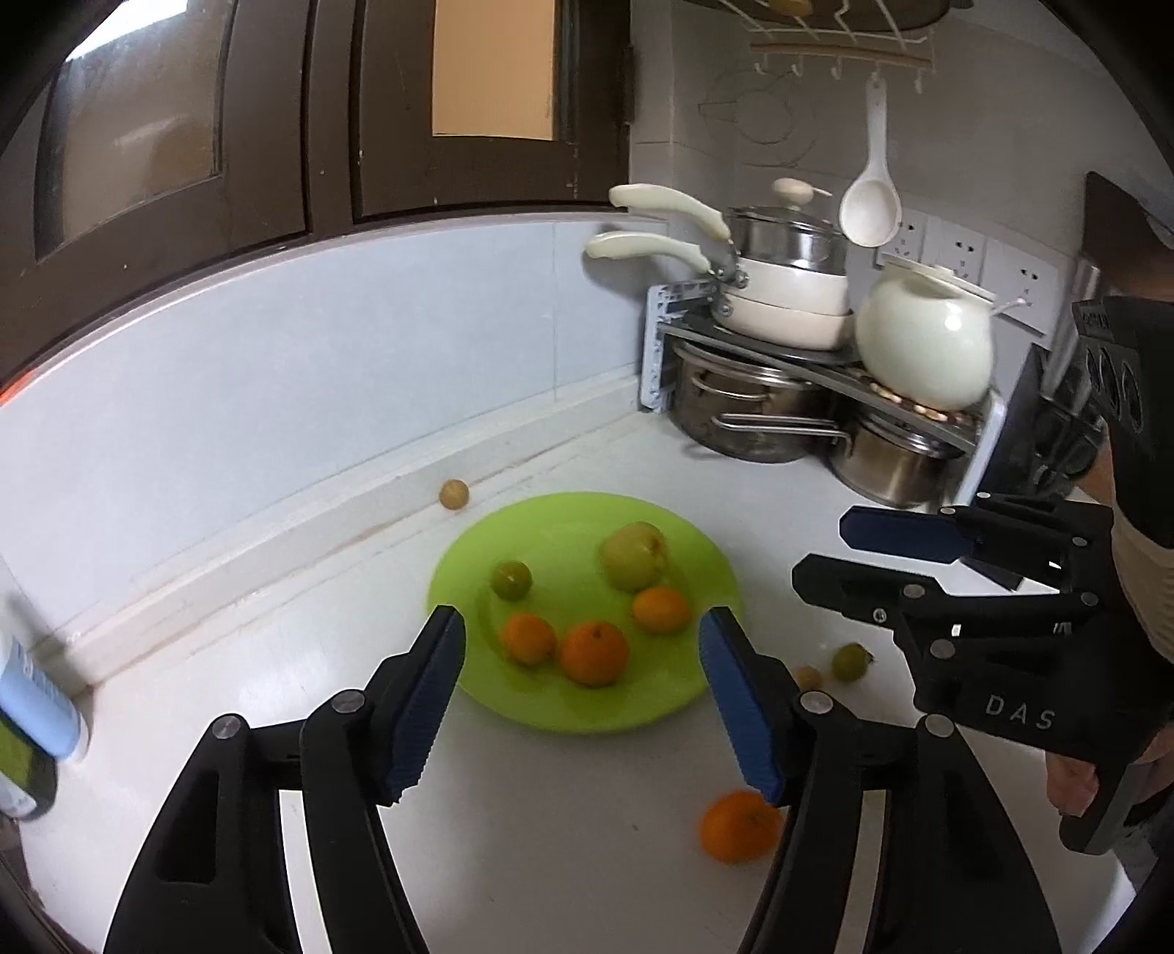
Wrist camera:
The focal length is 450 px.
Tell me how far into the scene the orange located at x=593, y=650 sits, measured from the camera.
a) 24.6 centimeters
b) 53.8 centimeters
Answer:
a) 24.6 centimeters
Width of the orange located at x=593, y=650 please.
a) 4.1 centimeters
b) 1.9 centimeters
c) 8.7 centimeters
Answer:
a) 4.1 centimeters
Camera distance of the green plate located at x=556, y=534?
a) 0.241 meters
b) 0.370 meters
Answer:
b) 0.370 meters
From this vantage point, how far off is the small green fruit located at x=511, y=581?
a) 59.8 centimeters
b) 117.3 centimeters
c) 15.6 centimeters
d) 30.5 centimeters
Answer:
d) 30.5 centimeters
